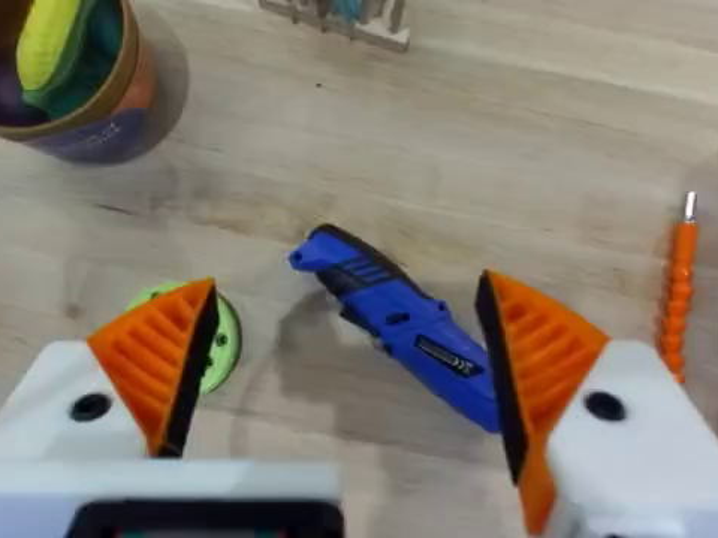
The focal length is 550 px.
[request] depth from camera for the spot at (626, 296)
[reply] I'd estimate 0.44 meters.
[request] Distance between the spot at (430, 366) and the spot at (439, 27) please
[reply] Roughly 0.28 meters in a straight line.
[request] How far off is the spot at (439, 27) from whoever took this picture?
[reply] 0.46 meters from the camera.
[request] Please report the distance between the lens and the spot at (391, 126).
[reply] 0.45 meters or so.
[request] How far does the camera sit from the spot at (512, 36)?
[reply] Somewhere near 0.46 meters.
